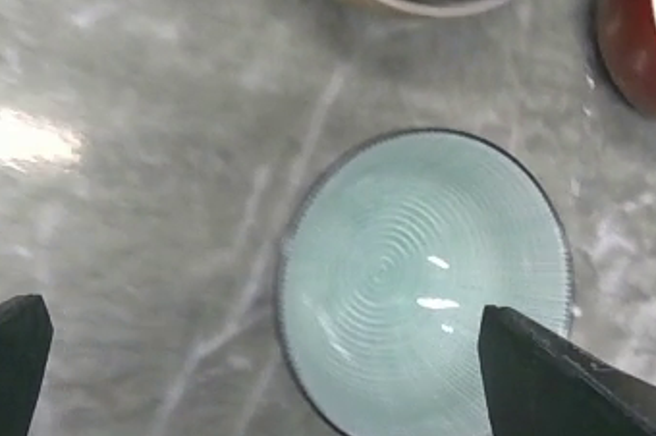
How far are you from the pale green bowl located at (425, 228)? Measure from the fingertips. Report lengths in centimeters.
Measured from the fingertips, the pale green bowl is 16.4cm away.
